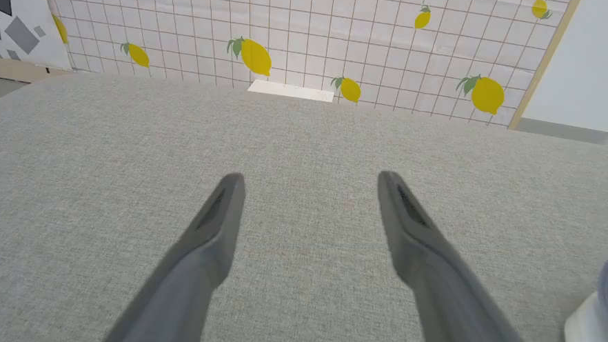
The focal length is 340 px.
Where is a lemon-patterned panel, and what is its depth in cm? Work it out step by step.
Pixel: (306, 5)
Endpoints: (63, 24), (562, 24)
Size in the image = 562 − 63 = 499 px
True size ≈ 119.2 cm
Distance = focal length × true size / size in the image = 340 × 119.2 / 499 = 81.2 cm
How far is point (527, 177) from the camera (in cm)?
30.5
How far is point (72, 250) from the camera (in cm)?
20.5
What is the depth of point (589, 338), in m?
0.179
